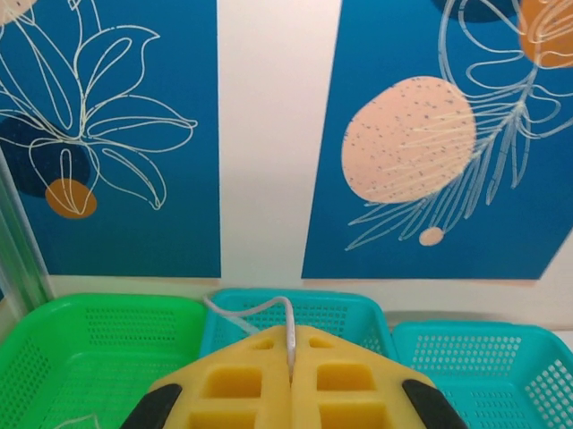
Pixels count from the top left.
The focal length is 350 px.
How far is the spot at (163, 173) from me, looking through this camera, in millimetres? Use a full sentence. Along the camera's viewing axis, the spot at (163, 173) is 435 mm out.
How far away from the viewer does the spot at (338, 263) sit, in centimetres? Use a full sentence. Along the camera's viewing axis, the spot at (338, 263) is 54.0 cm out.
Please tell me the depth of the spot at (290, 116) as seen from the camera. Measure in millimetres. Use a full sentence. The spot at (290, 116) lies at roughly 408 mm from the camera.
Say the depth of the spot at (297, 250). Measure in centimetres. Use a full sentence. Relative to the camera, the spot at (297, 250) sits at a depth of 52.0 cm.
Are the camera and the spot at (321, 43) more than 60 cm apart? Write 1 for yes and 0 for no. 0
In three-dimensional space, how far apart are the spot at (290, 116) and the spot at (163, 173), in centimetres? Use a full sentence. The actual distance between the spot at (290, 116) and the spot at (163, 173) is close to 17.2 cm.
